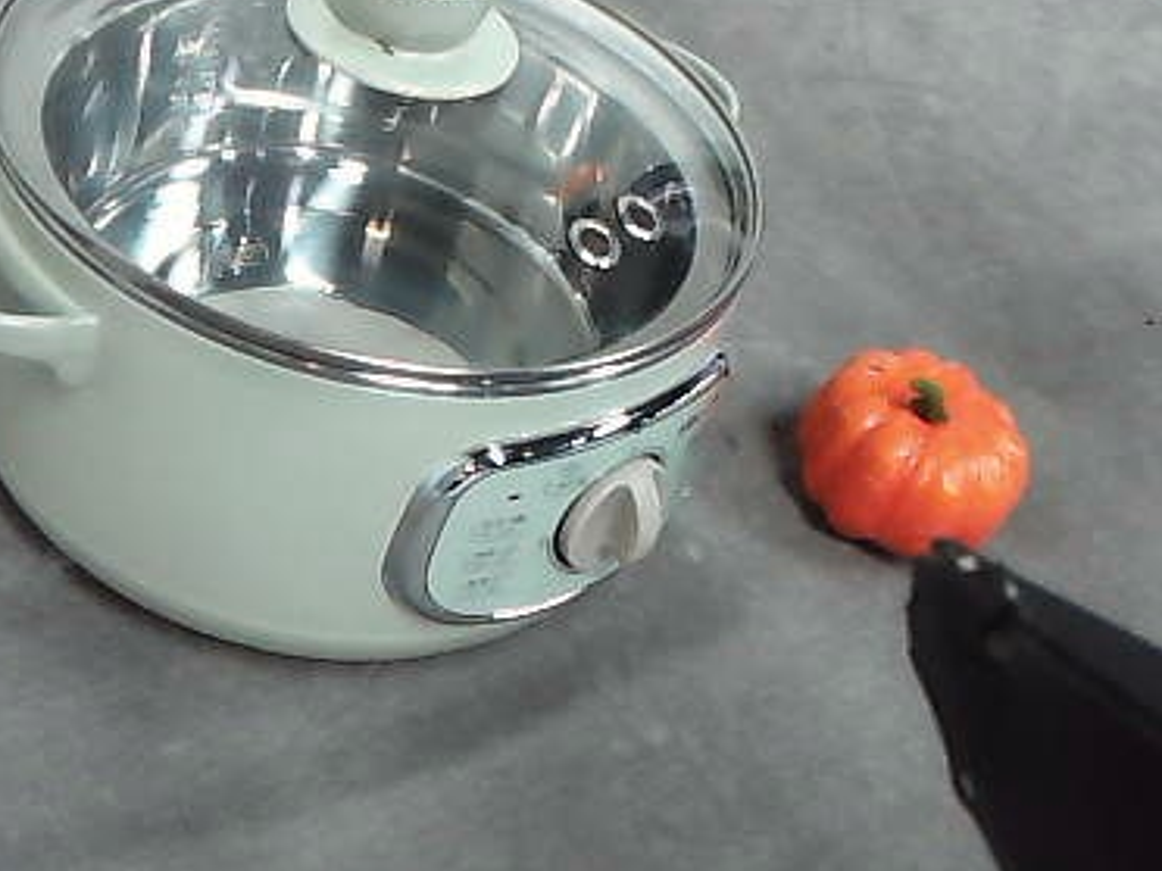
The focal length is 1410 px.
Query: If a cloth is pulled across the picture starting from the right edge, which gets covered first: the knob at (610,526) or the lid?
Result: The knob
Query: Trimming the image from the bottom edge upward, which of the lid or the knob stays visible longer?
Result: The lid
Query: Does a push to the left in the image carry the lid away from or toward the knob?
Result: Away from
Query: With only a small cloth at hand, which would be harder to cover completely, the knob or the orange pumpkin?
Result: The orange pumpkin
